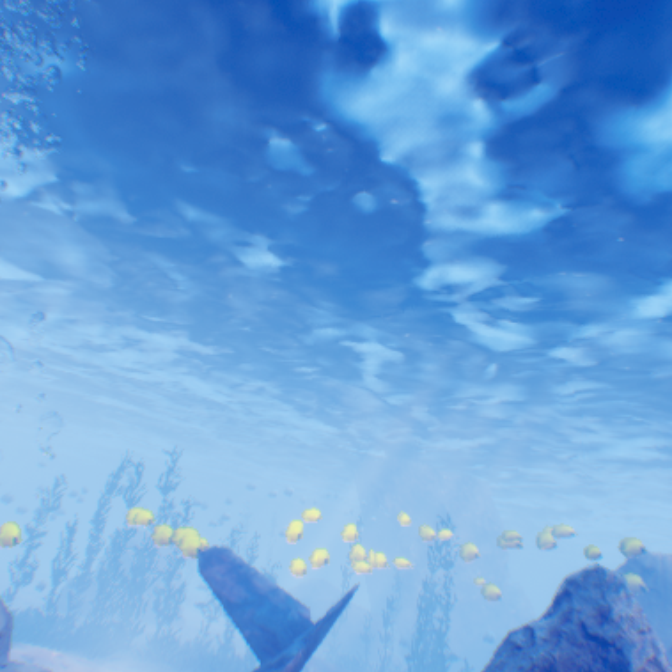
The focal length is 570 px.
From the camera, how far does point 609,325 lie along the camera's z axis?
56.4 feet

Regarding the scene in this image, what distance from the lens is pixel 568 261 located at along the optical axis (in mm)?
14488

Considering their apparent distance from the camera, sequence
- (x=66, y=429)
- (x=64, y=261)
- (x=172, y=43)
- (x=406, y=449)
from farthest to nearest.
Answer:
1. (x=66, y=429)
2. (x=406, y=449)
3. (x=64, y=261)
4. (x=172, y=43)

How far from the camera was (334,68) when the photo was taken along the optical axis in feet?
33.7

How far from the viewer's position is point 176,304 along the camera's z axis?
22.2 metres

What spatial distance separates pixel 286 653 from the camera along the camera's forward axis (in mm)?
8898

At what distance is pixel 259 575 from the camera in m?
11.1

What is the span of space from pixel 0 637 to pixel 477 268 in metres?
13.1

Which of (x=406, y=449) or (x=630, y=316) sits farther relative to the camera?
(x=406, y=449)

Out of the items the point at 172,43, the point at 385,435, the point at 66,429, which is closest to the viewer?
the point at 172,43

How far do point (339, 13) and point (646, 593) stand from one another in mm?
15556

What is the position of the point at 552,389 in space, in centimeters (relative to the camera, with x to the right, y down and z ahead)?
(891, 217, 2307)

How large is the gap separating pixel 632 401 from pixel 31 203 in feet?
74.6

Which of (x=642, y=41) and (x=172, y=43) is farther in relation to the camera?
(x=172, y=43)

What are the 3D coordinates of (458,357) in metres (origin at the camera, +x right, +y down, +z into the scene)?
(4.75, 0.81, 21.80)

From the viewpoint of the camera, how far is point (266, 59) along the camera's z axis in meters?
10.4

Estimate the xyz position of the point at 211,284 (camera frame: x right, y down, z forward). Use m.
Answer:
(-4.30, -1.81, 19.90)

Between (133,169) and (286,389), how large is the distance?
17533 millimetres

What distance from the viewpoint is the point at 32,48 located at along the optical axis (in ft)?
37.1

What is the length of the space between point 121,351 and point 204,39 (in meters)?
22.0

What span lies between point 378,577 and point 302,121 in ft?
130

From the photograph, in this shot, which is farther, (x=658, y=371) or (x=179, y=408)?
(x=179, y=408)

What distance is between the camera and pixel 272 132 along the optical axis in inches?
479
